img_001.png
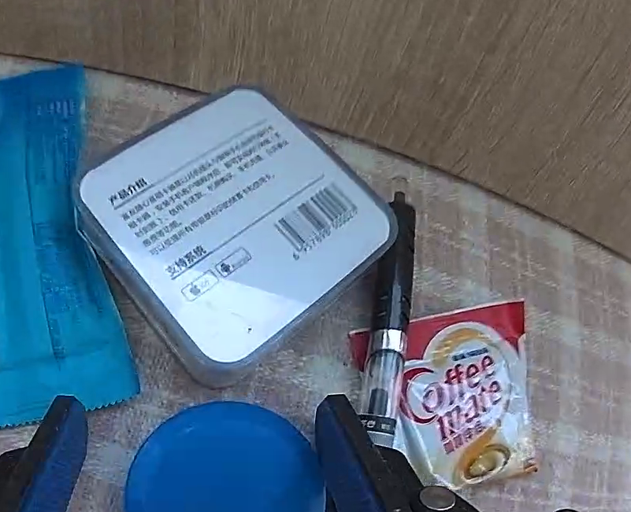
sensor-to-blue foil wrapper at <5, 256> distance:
0.113 m
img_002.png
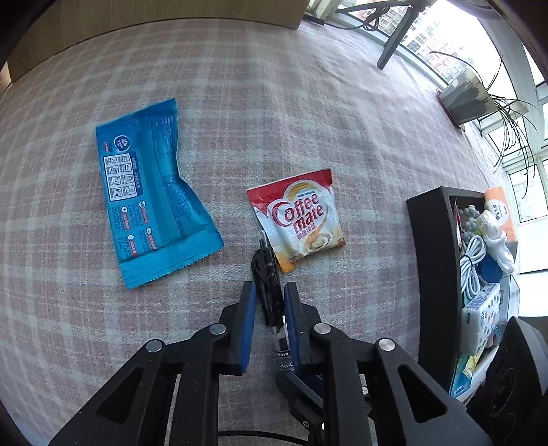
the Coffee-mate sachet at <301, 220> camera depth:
0.134 m
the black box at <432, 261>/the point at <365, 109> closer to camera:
the black box at <432, 261>
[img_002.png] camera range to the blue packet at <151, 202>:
0.108 m
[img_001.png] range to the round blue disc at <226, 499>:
0.094 m
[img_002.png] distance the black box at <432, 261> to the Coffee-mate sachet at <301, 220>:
0.120 m
